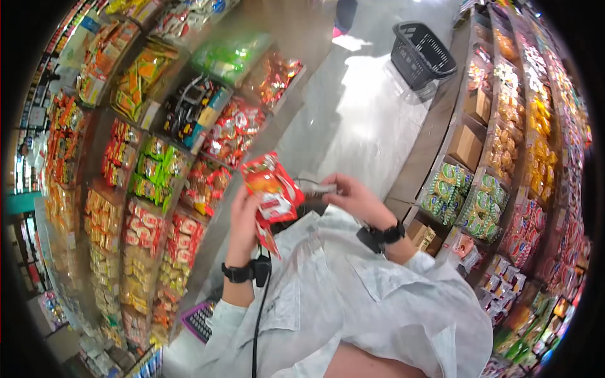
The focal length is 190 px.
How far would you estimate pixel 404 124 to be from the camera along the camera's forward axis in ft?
4.500

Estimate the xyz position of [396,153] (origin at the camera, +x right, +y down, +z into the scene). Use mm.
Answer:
(746, -317, 1412)

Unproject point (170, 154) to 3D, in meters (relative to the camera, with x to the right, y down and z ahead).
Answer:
(-0.521, -0.149, 0.619)

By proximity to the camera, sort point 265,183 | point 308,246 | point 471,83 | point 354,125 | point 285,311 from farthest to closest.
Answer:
point 354,125 → point 471,83 → point 308,246 → point 265,183 → point 285,311

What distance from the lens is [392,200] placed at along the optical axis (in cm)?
132.8

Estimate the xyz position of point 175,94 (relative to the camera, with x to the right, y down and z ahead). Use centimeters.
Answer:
(-51.2, -39.4, 57.5)

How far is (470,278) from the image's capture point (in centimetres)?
60.1

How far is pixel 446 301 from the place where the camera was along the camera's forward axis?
0.632 feet

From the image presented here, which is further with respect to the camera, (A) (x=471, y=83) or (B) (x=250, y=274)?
(A) (x=471, y=83)

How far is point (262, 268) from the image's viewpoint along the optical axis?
0.357 m

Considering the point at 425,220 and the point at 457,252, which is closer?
the point at 457,252

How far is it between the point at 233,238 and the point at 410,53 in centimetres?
160.4

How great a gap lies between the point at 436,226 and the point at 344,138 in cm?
90.3

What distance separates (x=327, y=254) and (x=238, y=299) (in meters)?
0.210

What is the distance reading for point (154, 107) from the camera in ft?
1.460

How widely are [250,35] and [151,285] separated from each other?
1302mm

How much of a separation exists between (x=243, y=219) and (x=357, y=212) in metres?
0.216

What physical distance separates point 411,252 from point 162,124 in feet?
3.140

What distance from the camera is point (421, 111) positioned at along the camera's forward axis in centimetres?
135.2

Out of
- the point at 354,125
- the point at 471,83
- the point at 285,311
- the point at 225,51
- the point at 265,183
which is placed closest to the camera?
the point at 285,311

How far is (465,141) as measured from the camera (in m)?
0.735

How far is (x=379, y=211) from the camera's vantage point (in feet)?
1.195

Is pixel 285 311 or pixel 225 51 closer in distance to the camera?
pixel 285 311
